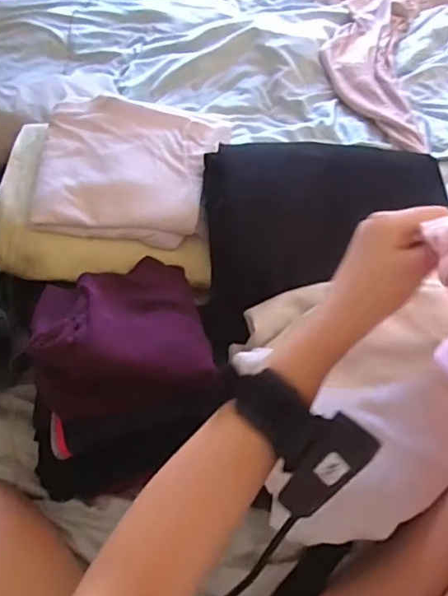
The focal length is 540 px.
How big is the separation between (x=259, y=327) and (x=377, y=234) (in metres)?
0.215

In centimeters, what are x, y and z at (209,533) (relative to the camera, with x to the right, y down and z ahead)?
(-0.9, 13.7, 32.8)

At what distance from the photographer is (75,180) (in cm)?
59.3

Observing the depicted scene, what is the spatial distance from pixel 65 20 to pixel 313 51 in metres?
0.541

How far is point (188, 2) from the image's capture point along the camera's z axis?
116.2 cm

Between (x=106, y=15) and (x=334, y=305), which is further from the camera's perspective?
(x=106, y=15)

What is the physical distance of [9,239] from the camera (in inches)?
22.92

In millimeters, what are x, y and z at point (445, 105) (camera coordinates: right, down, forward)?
(400, -349, 970)

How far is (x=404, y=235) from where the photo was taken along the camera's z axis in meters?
0.363

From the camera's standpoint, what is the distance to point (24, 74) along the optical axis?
1.040 meters

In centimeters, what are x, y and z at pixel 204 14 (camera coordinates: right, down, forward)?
(-4.3, -63.2, 114.8)

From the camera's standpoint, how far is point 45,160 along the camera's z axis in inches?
23.63

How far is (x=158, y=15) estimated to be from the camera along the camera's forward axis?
1.125 metres

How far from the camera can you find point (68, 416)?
508 millimetres

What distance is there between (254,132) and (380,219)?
0.614 m

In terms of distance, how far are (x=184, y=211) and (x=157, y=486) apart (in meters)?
0.340

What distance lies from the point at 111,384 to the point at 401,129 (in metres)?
0.668

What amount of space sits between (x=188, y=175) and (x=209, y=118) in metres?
0.110

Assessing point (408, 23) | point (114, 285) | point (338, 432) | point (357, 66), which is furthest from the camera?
point (408, 23)

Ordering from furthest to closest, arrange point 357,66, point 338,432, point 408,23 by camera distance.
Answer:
point 408,23, point 357,66, point 338,432

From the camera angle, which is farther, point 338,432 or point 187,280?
point 187,280

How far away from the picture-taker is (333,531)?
0.519 m

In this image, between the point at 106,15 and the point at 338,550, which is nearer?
the point at 338,550
